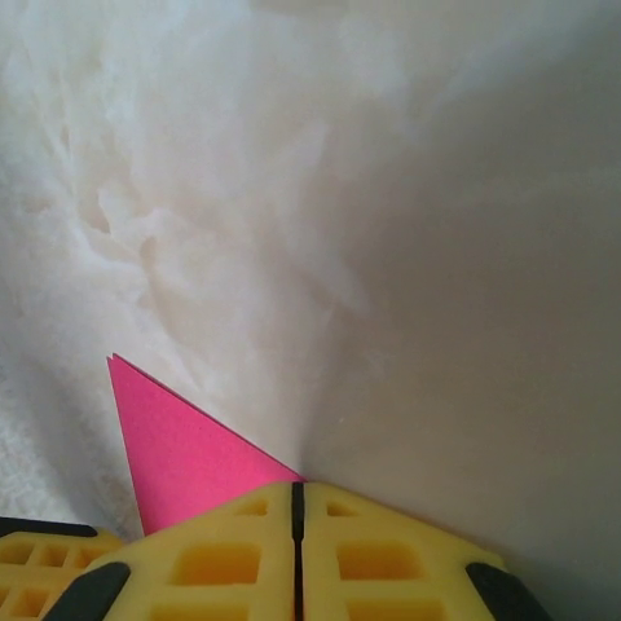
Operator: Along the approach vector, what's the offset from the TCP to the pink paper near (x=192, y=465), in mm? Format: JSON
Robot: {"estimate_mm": 27}
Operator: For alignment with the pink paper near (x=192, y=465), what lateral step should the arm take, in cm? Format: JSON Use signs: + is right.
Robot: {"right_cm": -2.6}
